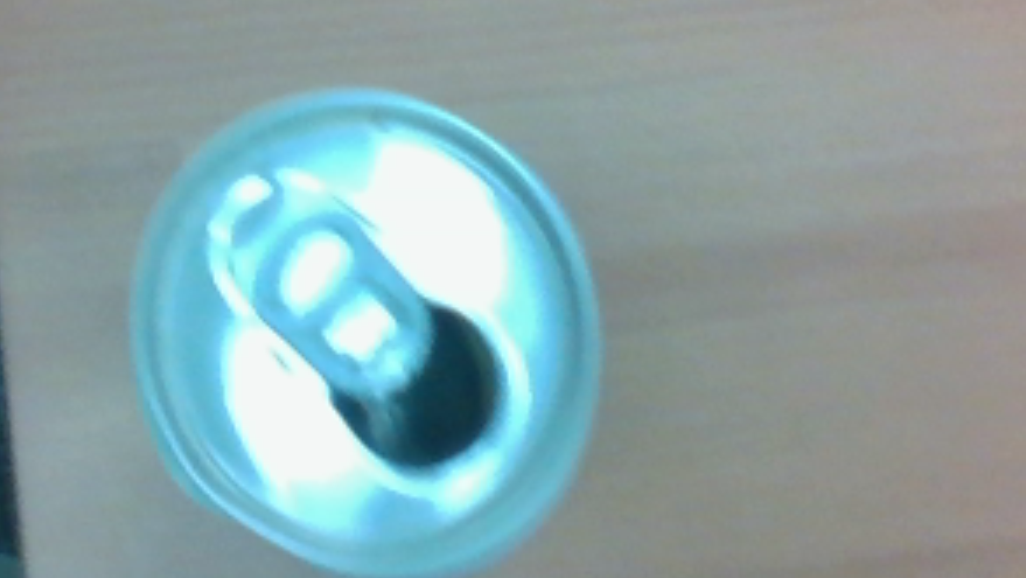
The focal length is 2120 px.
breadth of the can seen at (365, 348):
8.4 cm
